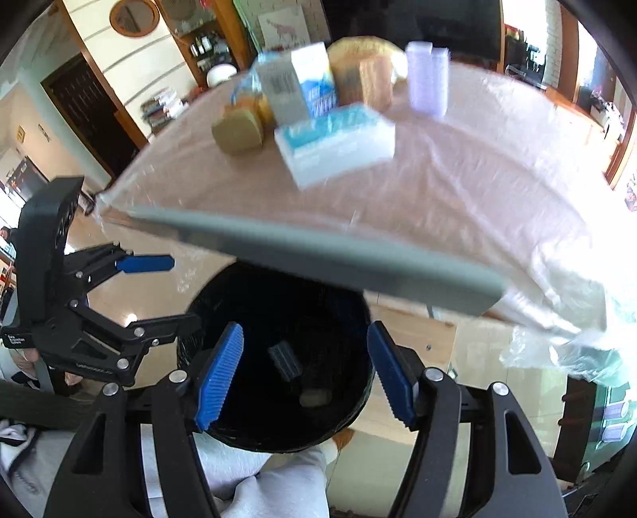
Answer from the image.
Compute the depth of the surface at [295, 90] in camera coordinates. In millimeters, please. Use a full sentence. From the lens, the surface at [295, 90] is about 162 mm away.
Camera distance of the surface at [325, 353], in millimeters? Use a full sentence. The depth of the surface at [325, 353] is 417 mm.
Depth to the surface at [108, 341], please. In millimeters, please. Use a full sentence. From where the picture was taken, the surface at [108, 341] is about 113 mm away.
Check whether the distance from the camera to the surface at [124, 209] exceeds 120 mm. yep
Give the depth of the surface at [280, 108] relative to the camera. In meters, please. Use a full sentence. The surface at [280, 108] is at a depth of 0.188 m.
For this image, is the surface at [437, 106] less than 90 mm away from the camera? nope
